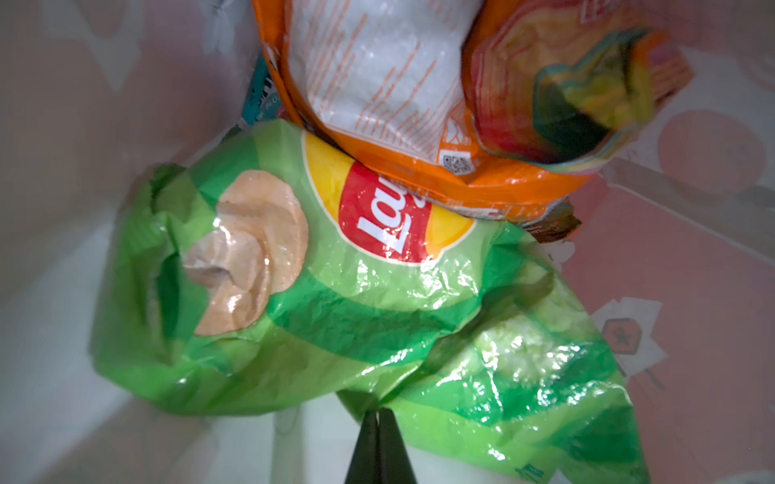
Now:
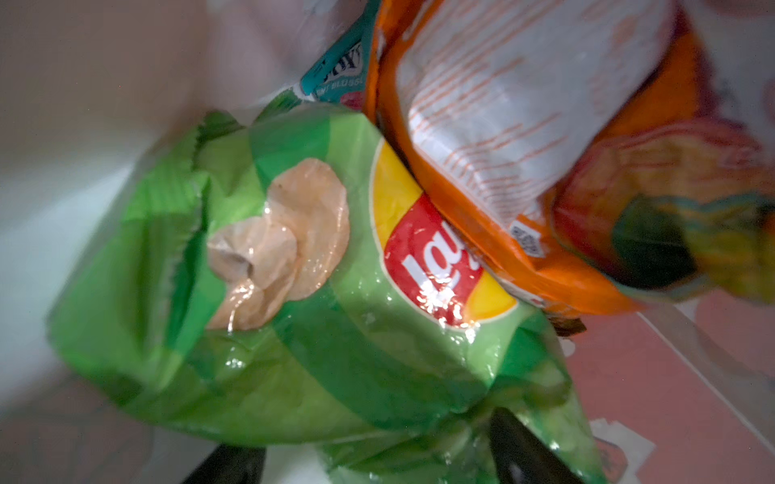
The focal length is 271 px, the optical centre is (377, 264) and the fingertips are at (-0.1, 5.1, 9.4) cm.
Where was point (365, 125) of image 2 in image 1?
[285, 126]
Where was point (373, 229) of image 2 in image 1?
[324, 208]
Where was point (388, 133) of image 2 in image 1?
[313, 125]
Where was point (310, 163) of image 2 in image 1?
[247, 175]
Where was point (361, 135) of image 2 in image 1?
[285, 136]
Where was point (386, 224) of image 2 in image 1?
[332, 200]
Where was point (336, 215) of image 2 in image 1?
[289, 210]
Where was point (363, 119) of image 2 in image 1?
[282, 122]
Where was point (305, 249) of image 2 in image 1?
[269, 245]
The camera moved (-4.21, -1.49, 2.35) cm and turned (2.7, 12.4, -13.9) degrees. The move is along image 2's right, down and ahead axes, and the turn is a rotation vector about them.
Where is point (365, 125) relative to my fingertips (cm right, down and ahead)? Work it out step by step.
In image 1: (285, 126)
Lens distortion: small
Without the rotation = (285, 126) rotated by (-2.7, -12.4, 13.9) degrees = (256, 104)
Parallax in x = 256 - 365 = -109 px
Pixels from centre = 256 - 377 = -121 px
Depth = (focal length × move right - pixels from centre × move ahead) / parallax = (271 × (-4.21) - (-121) × 2.35) / (-109) = (-1140.91 - (-284.35)) / (-109) = -856.56 / (-109) = 7.9 cm
Right of the camera ≈ -0.4 cm
Down from the camera ≈ -3.8 cm
From the fingertips = (right, down, depth) - fingertips = (-0.4, -3.8, 7.9) - (-0.1, 5.1, 9.4) = (-0.3, -8.9, -1.5) cm
Between the fingers? no
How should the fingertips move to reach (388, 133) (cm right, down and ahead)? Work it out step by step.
In image 1: (313, 125)
Lens distortion: small
Without the rotation = (313, 125) rotated by (-2.7, -12.4, 13.9) degrees = (286, 114)
Parallax in x = 286 - 388 = -102 px
Pixels from centre = 286 - 377 = -91 px
Depth = (focal length × move right - pixels from centre × move ahead) / parallax = (271 × (-4.21) - (-91) × 2.35) / (-102) = (-1140.91 - (-213.85)) / (-102) = -927.06 / (-102) = 9.1 cm
Right of the camera ≈ 0.4 cm
Down from the camera ≈ -4.1 cm
From the fingertips = (right, down, depth) - fingertips = (0.4, -4.1, 9.1) - (-0.1, 5.1, 9.4) = (0.5, -9.2, -0.3) cm
Between the fingers? no
